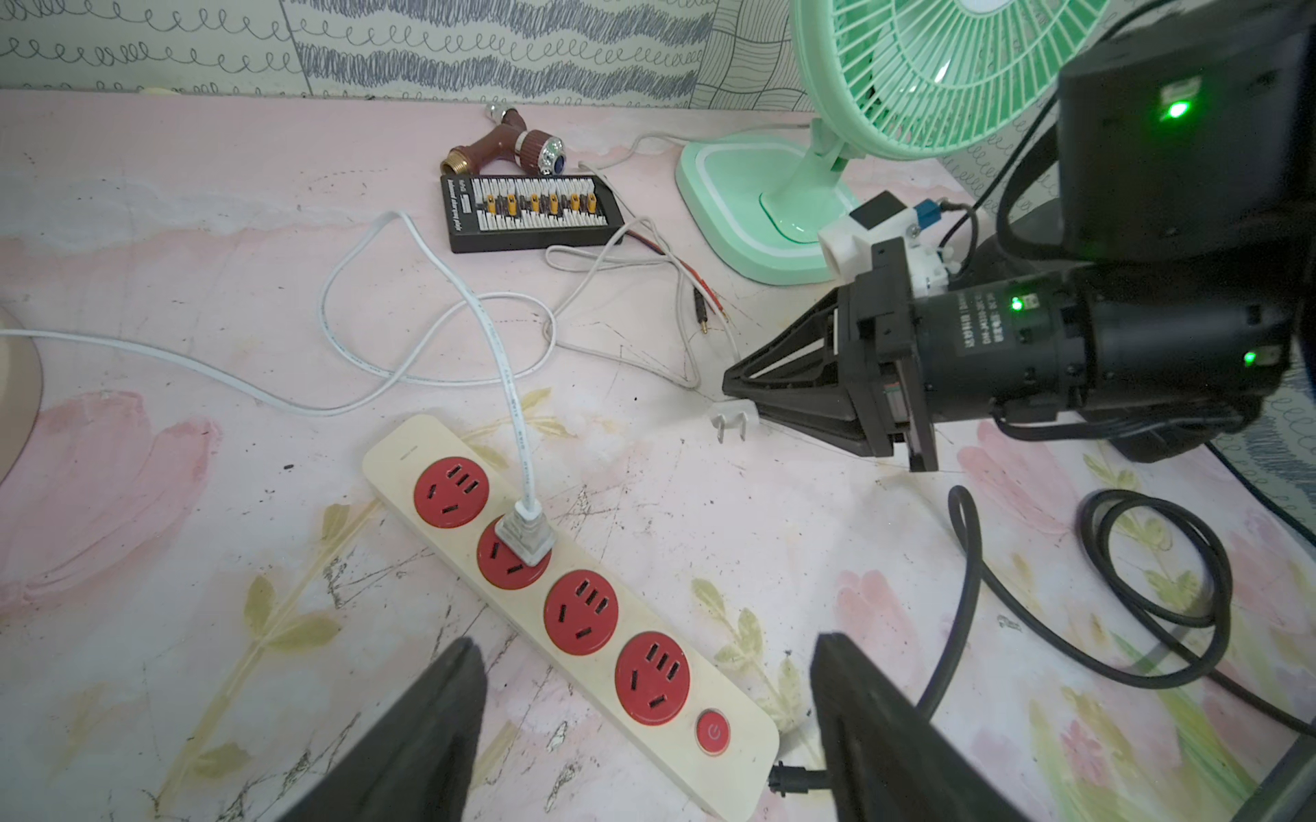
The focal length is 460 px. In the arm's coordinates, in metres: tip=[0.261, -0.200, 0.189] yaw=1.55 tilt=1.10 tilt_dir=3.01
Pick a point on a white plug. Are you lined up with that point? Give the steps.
White plug: at (526, 536)
Going straight down, the gripper lands at: (581, 715)
Error right in the image ≈ -0.035 m
Error up in the image ≈ 0.064 m
Image right, in the arm's axes = (cos(yaw), sin(yaw)) = (cos(1.55), sin(1.55)) = (0.021, 1.000)
Image up, in the arm's axes = (-sin(yaw), cos(yaw)) = (-1.000, 0.021)
Move = error right × image right + error up × image up = -0.035 × (0.021, 1.000) + 0.064 × (-1.000, 0.021) = (-0.065, -0.034) m
New position = tip + move = (0.261, -0.200) + (-0.065, -0.034) = (0.196, -0.234) m
Distance to move = √((-0.065)² + (-0.034)²) = 0.073 m
Lined up (within 0.02 m)? 0.073 ≥ 0.02, so no
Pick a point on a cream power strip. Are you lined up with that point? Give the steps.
Cream power strip: at (719, 765)
Going straight down, the gripper lands at: (581, 715)
Error right in the image ≈ 0.062 m
Error up in the image ≈ -0.019 m
Image right, in the arm's axes = (cos(yaw), sin(yaw)) = (cos(1.55), sin(1.55)) = (0.021, 1.000)
Image up, in the arm's axes = (-sin(yaw), cos(yaw)) = (-1.000, 0.021)
Move = error right × image right + error up × image up = 0.062 × (0.021, 1.000) + (-0.019) × (-1.000, 0.021) = (0.020, 0.062) m
New position = tip + move = (0.261, -0.200) + (0.020, 0.062) = (0.281, -0.138) m
Distance to move = √(0.020² + 0.062²) = 0.065 m
Lined up (within 0.02 m)? 0.065 ≥ 0.02, so no
